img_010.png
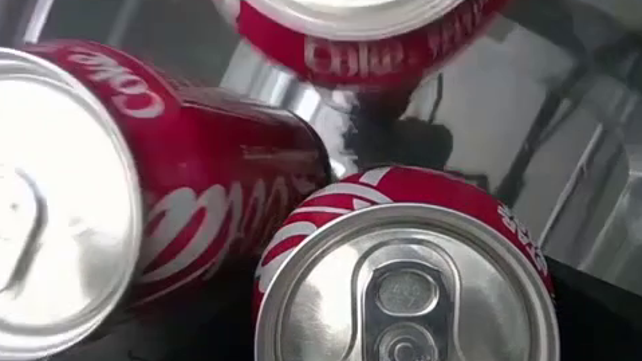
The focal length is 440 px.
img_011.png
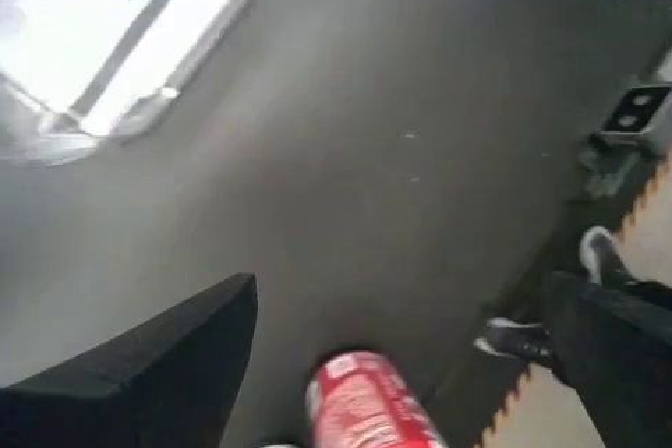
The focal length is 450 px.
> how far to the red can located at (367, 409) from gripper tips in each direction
Left: 0.5 centimeters, down: 12.6 centimeters, forward: 9.6 centimeters.
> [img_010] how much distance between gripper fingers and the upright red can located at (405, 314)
About 3.5 centimeters.
